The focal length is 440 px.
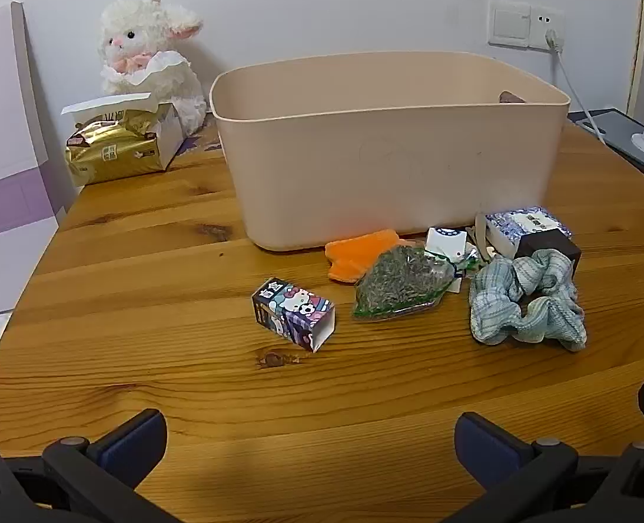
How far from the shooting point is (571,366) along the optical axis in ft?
0.782

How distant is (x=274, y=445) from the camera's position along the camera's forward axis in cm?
21.5

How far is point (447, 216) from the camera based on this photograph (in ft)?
1.095

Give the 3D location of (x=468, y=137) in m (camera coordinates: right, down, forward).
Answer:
(0.102, -0.088, 0.289)

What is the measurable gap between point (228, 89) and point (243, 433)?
12.66 inches

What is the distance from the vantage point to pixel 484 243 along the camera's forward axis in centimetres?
32.7

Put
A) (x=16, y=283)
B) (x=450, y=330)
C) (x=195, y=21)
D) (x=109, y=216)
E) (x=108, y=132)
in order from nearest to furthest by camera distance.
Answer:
(x=450, y=330) → (x=109, y=216) → (x=108, y=132) → (x=195, y=21) → (x=16, y=283)

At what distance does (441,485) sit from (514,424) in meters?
0.056

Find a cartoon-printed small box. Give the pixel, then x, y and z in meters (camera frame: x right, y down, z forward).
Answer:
[292,313], at (-0.018, 0.031, 0.260)

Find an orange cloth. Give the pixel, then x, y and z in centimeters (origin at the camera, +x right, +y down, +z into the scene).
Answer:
(362, 252), at (2.8, -0.6, 30.5)

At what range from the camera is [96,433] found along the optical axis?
22.2 centimetres

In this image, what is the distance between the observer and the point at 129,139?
0.479 metres

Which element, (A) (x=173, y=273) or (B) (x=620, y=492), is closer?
(B) (x=620, y=492)

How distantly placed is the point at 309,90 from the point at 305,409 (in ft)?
1.089

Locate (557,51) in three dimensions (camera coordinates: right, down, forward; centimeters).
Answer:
(43.3, -40.2, 66.5)

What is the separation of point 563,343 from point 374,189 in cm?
16.4

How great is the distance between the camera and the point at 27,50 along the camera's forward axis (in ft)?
1.802

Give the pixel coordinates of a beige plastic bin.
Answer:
(387, 149)

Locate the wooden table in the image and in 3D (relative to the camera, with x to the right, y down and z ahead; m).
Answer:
[171, 396], at (-0.090, 0.079, 0.243)

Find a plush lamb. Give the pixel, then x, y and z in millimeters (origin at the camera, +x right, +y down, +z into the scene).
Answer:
(152, 55), at (-227, -288, 523)

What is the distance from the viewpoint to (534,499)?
0.218 feet

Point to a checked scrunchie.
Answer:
[526,302]
